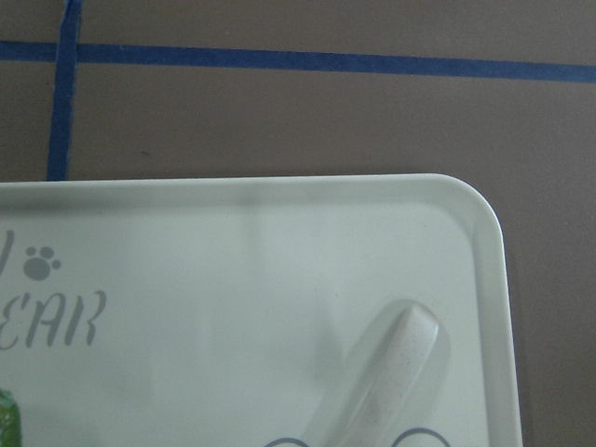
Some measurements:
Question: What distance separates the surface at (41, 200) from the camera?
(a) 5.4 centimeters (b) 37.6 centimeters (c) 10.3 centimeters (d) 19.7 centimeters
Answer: d

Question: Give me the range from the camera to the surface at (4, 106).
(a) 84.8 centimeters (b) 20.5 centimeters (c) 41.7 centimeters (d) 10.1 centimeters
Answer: b

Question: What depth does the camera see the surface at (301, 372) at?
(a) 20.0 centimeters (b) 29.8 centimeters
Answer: a

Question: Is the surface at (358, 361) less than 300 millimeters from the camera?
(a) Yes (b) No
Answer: a

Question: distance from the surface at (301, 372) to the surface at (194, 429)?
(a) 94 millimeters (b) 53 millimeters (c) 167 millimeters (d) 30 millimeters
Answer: b

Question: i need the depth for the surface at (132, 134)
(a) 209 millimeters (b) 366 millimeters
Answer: a

